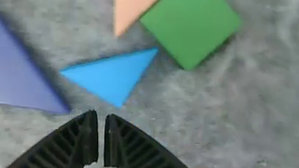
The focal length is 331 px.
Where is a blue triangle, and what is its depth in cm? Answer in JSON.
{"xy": [110, 76], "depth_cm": 16.1}
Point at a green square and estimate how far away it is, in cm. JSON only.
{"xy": [191, 17], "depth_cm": 15.7}
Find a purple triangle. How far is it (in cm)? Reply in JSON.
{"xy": [3, 67], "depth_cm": 15.8}
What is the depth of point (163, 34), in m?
0.16
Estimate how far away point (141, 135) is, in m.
0.11
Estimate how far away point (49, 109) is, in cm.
16.2
